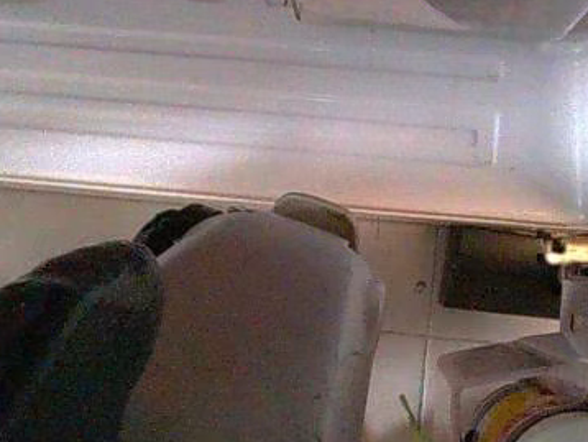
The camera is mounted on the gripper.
viewer distance to the spot at [357, 156]	0.435 meters
estimated depth of the spot at [91, 429]	0.080 meters
which farther the spot at [64, 0] vs the spot at [399, 247]	the spot at [399, 247]
camera range to the spot at [342, 43]	0.426 meters
Distance (the spot at [265, 181], the spot at [91, 429])	0.359 meters
range the spot at [64, 0] to the spot at [342, 43]	0.186 meters
